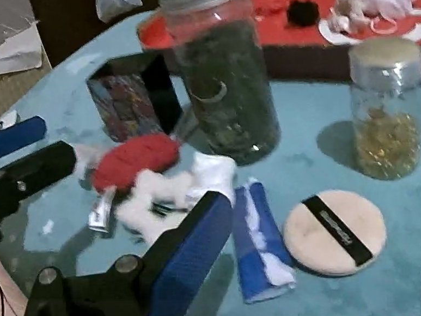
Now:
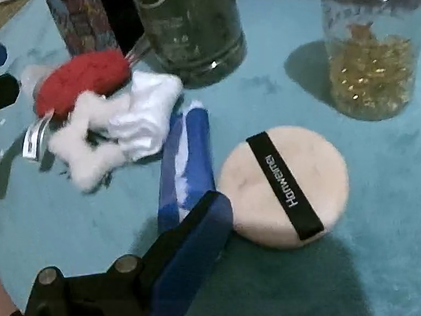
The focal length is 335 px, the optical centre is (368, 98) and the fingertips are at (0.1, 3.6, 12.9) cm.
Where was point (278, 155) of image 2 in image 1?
[330, 210]
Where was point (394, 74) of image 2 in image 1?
[406, 143]
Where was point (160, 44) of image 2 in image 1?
[215, 131]
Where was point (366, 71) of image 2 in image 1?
[385, 143]
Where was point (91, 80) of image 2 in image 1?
[148, 160]
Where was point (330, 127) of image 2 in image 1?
[363, 188]
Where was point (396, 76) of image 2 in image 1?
[408, 144]
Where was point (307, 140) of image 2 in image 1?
[351, 198]
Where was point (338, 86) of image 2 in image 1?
[365, 156]
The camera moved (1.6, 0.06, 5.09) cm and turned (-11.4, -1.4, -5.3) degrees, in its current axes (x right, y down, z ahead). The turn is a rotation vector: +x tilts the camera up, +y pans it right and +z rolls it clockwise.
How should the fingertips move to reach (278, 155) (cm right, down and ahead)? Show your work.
Match in image 1: (330, 210)
Lens distortion: small
Corrected for the turn = (330, 210) rotated by (11.4, 1.4, 5.3) degrees = (333, 136)
Disparity in x = 333 − 278 = 55 px
Pixels from centre = 333 − 368 = -35 px
Depth = (focal length × move right − pixels from centre × move ahead) ÷ disparity = (335 × 1.6 − (-35) × 5.09) ÷ 55 = (536 − (-178.15)) ÷ 55 = 714.15 ÷ 55 = 13.0 cm
Right of the camera = (x − centre x) × depth ÷ focal length = (278 − 368) × 13.0 ÷ 335 = -3.5 cm
Down from the camera = (y − centre y) × depth ÷ focal length = (155 − 98) × 13.0 ÷ 335 = 2.2 cm
Offset = (right, down, depth) − fingertips = (-3.5, 2.2, 13.0) − (0.1, 3.6, 12.9) = (-3.6, -1.4, 0.1) cm
Between the fingers? maybe
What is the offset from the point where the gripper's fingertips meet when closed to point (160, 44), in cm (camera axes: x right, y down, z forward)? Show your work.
Match in image 1: (215, 131)
Lens distortion: too large to triangulate
Depth by eye ≈ 15.2 cm
Right of the camera ≈ -11.1 cm
Down from the camera ≈ -2.9 cm
Offset = (right, down, depth) − fingertips = (-11.1, -2.9, 15.2) − (0.1, 3.6, 12.9) = (-11.2, -6.5, 2.3) cm
Between the fingers? no
